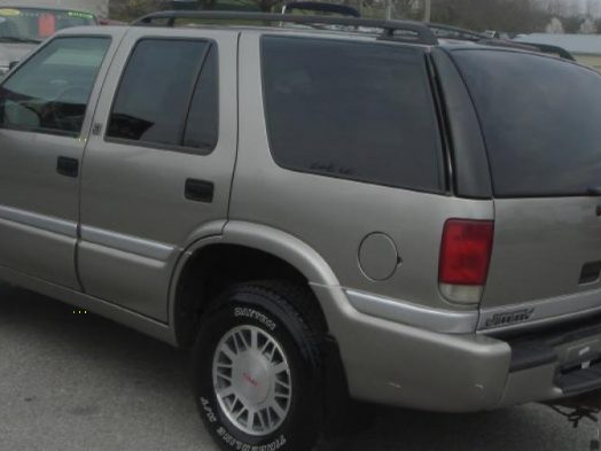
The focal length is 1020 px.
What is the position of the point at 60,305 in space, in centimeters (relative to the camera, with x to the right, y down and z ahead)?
(-162, 54, 688)

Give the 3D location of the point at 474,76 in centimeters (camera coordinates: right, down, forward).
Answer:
(68, -59, 404)

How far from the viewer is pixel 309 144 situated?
425 centimetres

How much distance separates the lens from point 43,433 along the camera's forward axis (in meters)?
4.69

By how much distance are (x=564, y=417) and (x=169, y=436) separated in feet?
6.66

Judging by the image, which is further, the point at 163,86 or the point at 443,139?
the point at 163,86

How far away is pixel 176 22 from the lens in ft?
17.4

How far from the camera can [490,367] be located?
3704mm

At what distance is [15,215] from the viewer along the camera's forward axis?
5566 mm

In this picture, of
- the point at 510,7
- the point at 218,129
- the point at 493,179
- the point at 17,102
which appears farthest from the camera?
the point at 510,7

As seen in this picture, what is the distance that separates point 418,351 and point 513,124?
100cm

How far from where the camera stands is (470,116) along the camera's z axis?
3.89 m

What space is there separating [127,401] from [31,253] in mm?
983

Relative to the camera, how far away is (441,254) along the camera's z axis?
148 inches

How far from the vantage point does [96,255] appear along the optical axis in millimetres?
5059

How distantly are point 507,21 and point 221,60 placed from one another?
58476mm

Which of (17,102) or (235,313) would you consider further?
(17,102)

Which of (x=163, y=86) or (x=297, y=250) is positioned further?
(x=163, y=86)

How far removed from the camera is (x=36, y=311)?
6.73 m

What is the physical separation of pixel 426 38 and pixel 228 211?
1.11 meters

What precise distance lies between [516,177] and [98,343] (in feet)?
10.2

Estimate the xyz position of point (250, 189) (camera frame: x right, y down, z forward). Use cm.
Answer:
(-21, -15, 435)

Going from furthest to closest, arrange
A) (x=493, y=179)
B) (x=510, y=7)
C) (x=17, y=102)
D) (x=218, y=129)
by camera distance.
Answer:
(x=510, y=7) > (x=17, y=102) > (x=218, y=129) > (x=493, y=179)
